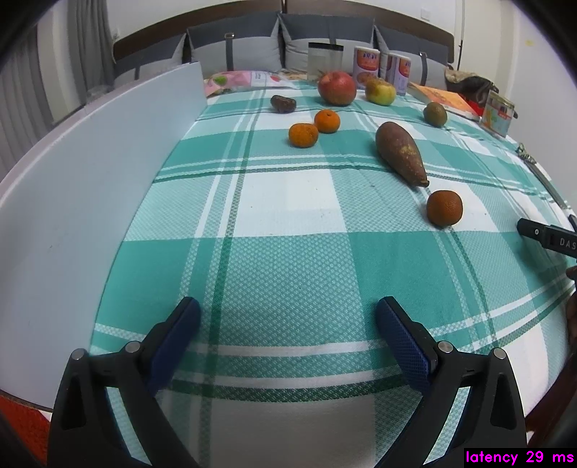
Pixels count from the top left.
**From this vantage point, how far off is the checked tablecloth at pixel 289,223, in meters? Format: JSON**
{"value_m": 0.152}

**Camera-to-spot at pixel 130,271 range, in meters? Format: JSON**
{"value_m": 0.129}

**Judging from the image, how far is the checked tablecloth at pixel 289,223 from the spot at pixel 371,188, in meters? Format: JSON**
{"value_m": 0.080}

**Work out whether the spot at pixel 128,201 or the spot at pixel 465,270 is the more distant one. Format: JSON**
{"value": "spot at pixel 128,201"}

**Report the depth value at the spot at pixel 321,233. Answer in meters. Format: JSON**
{"value_m": 0.145}

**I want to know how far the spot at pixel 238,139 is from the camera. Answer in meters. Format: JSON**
{"value_m": 0.243}

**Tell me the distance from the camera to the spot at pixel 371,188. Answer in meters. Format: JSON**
{"value_m": 0.175}

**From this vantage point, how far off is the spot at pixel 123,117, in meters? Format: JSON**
{"value_m": 0.135}

